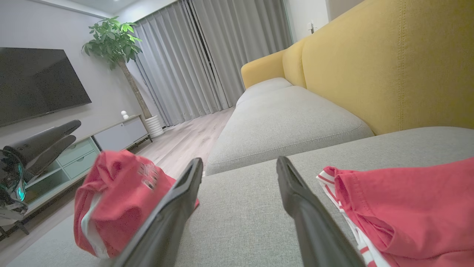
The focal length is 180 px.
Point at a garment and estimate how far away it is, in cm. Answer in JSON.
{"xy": [126, 186], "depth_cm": 25.5}
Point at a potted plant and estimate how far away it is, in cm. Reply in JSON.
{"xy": [112, 45], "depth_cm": 273.3}
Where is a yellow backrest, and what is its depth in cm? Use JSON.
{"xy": [387, 58], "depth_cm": 44.1}
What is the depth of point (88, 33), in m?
2.702
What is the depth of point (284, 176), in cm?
9.1
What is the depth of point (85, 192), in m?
0.254
